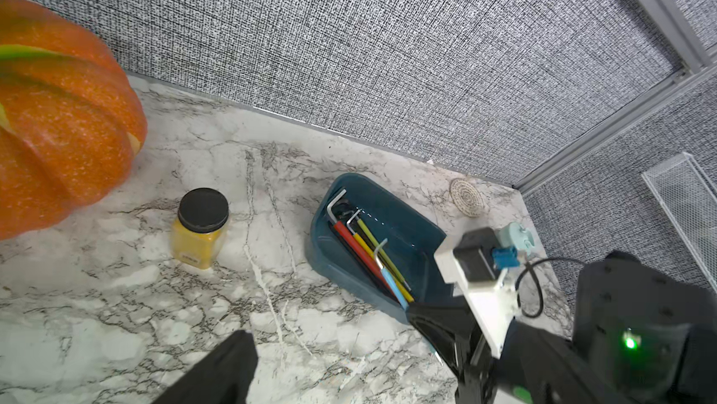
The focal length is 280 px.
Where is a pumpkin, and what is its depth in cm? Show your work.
Location: (57, 109)
Edge pixels: (58, 16), (58, 221)
Size in the image = 221 - 16 = 205 px
Physical size ≈ 18.4 cm
Distance = focal length · physical size / size in the image = 280 · 18.4 / 205 = 25.1 cm
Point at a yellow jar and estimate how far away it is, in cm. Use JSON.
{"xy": [200, 224], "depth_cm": 27.1}
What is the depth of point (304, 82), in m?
0.51
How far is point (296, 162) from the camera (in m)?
0.49
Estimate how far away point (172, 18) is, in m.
0.40
